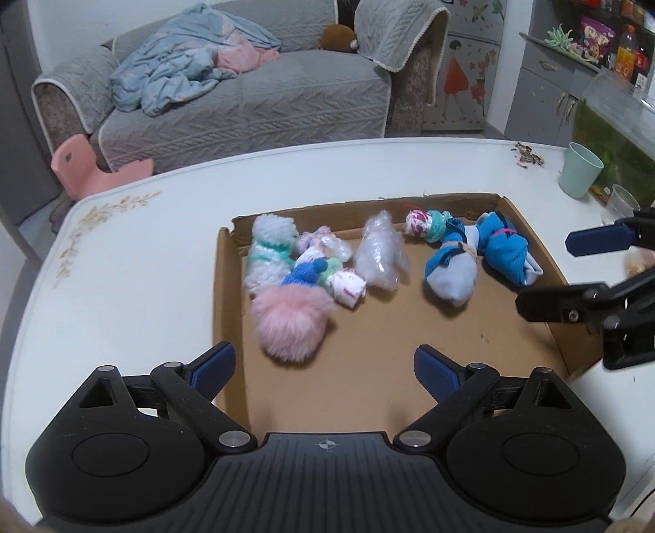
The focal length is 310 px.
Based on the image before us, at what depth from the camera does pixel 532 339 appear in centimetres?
25.5

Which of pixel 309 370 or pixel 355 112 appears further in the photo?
pixel 355 112

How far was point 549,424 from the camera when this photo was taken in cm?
5.5

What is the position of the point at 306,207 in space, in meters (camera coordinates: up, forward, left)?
(0.073, 0.305, 0.022)

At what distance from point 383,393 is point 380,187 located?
0.277 m

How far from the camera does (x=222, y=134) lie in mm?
997

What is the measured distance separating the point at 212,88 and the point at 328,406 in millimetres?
1179

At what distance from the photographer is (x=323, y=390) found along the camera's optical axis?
239 millimetres

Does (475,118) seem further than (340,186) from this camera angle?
Yes

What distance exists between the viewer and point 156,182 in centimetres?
43.6

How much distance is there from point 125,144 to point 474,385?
1262 millimetres

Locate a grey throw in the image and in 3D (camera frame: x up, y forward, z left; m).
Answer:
[392, 37], at (0.875, 0.837, -0.237)

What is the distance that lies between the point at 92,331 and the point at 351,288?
0.296 meters

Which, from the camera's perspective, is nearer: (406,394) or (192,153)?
(406,394)

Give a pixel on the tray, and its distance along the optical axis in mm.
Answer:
[528,229], 281 mm

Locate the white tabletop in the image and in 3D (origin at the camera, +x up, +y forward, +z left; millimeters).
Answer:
[135, 262], at (21, 333, 242)

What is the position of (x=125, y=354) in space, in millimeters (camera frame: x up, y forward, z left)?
(-77, 259, 208)

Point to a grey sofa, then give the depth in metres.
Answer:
(245,107), 0.944 metres

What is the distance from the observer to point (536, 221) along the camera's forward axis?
36.7cm

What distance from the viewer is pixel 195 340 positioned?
0.271 meters

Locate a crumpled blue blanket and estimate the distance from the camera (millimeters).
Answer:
(172, 78), 864 millimeters

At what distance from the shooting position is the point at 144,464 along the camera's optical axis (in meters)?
0.043

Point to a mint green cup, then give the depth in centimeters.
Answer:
(579,170), 36.6 centimeters
